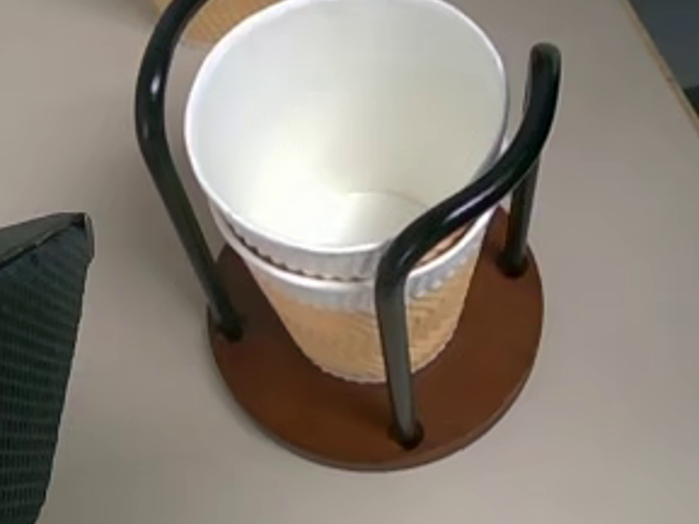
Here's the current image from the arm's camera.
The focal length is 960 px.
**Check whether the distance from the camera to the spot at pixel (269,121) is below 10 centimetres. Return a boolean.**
false

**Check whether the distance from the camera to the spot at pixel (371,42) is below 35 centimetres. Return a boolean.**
true

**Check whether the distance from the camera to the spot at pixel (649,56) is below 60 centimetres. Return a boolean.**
true

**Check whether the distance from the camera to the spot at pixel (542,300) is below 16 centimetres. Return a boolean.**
false

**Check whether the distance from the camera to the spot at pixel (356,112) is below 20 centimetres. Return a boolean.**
false

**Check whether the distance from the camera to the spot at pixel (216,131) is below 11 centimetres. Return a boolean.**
false

